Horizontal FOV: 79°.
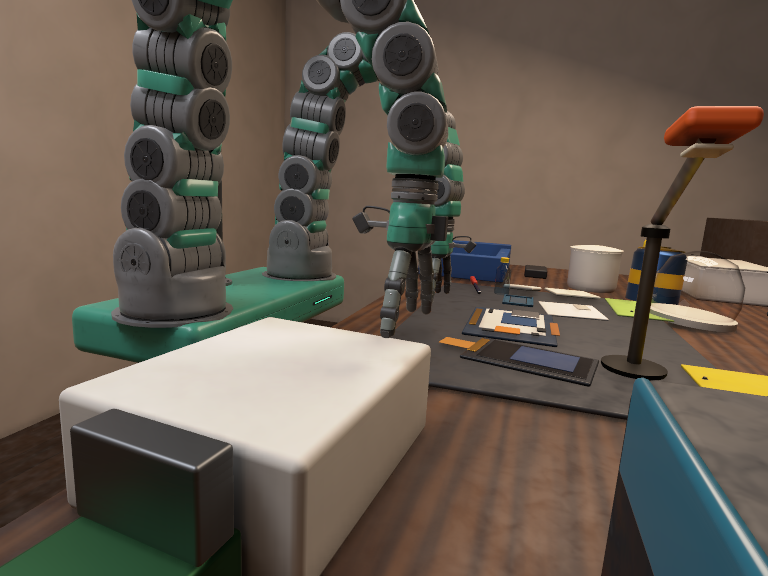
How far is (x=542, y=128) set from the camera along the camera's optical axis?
3215mm

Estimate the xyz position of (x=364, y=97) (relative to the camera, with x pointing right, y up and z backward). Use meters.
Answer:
(-0.150, 1.462, -3.551)

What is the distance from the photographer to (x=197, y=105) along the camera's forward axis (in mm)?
662

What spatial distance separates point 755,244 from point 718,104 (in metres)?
1.244

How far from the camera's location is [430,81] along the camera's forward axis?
1.757 ft

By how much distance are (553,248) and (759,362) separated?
233.1 cm

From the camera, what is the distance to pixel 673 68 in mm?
2930

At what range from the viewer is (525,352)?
96.9cm

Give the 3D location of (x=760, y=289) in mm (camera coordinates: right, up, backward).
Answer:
(1401, -6, -1721)

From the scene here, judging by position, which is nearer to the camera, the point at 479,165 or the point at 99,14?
the point at 99,14

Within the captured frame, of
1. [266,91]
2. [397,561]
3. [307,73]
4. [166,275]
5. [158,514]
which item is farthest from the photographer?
[266,91]

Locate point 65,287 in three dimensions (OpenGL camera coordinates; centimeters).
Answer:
(-146.3, 0.2, -212.4)

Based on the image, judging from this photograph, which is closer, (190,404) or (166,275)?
(190,404)

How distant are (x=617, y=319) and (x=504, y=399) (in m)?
0.750

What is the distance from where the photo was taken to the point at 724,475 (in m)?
0.234

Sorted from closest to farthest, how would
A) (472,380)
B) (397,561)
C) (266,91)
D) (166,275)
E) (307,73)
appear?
(397,561), (166,275), (472,380), (307,73), (266,91)

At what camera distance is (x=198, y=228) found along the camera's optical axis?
74.4 cm

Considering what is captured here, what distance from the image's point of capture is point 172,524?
1.091 feet

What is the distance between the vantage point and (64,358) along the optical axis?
2157 millimetres

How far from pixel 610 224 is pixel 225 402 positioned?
3.284 m

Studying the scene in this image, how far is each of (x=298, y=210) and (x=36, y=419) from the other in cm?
183.3

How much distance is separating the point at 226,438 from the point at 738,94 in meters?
3.635

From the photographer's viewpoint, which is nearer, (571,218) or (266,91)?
(571,218)
